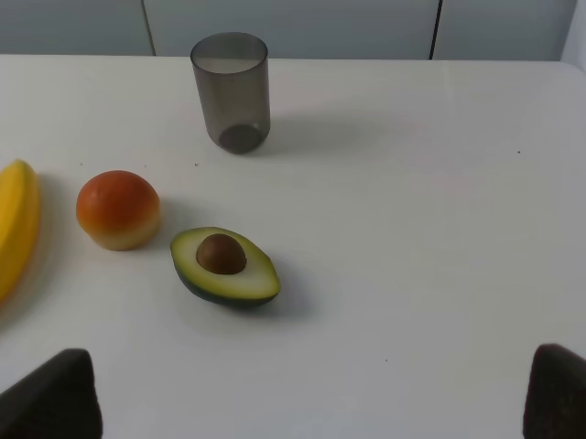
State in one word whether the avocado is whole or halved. Halved
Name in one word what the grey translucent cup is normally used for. Drinking
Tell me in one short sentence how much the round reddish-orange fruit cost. The photo can't show what the fruit cost.
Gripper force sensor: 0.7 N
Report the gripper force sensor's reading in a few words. 0.7 N
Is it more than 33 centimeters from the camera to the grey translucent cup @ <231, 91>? yes
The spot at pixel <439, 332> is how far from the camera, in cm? 41.2
